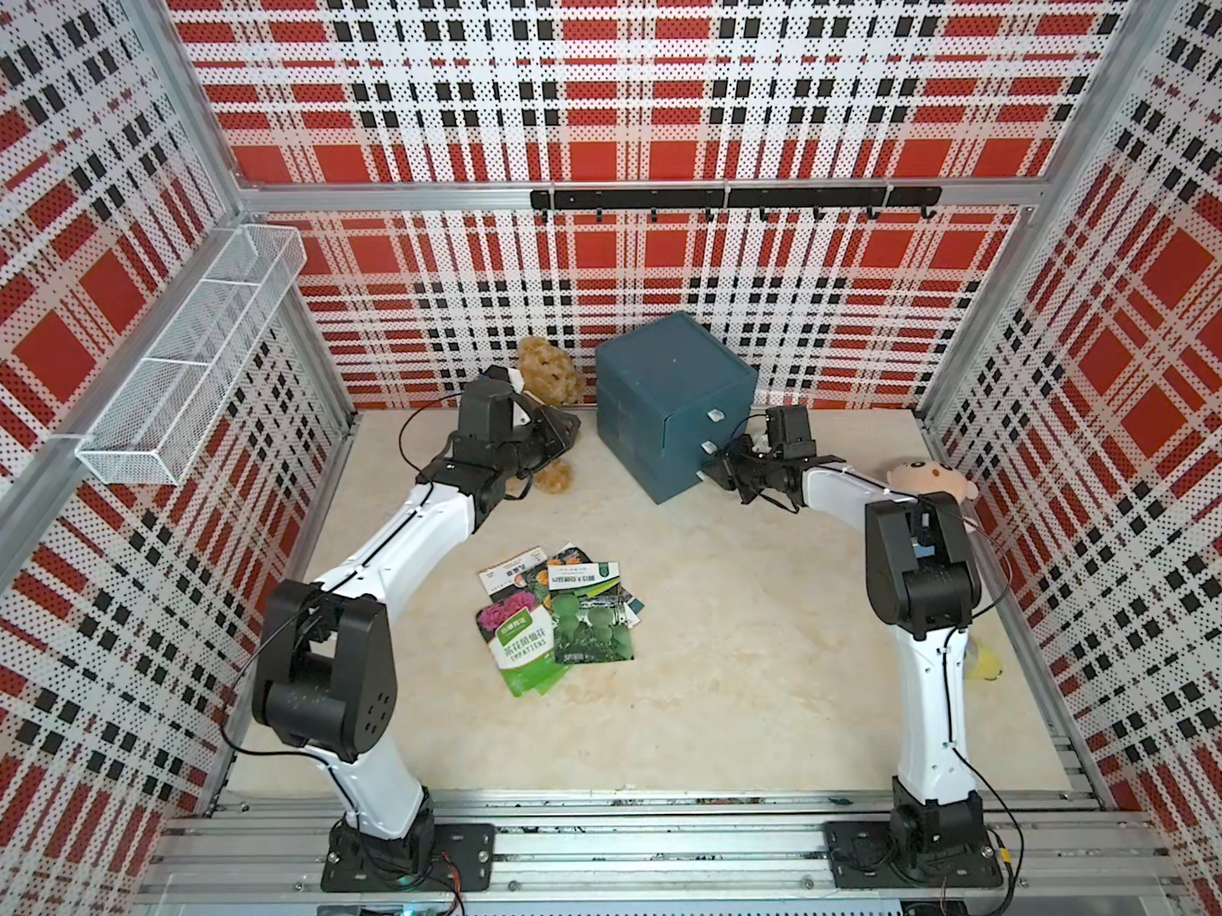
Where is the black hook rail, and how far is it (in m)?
(927, 198), 0.909 m
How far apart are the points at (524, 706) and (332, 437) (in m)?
0.71
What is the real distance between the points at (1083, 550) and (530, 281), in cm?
93.8
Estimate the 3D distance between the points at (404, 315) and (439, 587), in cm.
49.3
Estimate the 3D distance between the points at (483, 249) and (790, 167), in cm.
49.1
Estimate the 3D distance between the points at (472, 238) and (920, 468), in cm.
82.6
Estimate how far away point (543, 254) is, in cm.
102.5
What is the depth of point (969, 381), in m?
1.16
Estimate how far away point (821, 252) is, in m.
1.03
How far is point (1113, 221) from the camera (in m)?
0.83
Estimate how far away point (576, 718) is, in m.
0.86
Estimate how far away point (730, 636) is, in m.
0.93
